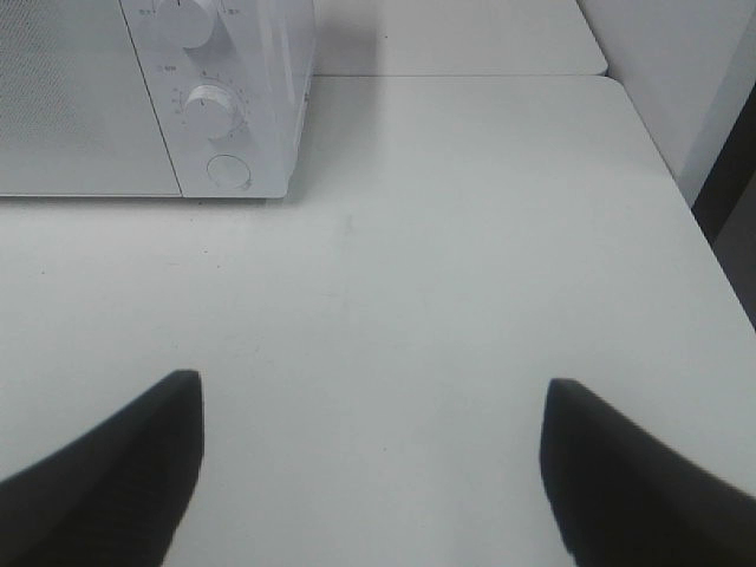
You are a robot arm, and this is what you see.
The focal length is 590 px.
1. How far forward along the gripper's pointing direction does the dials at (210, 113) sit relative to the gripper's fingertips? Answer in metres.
0.349 m
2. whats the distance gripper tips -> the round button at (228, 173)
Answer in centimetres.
40.9 cm
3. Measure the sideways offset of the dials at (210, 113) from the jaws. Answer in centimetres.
left by 11.6 cm
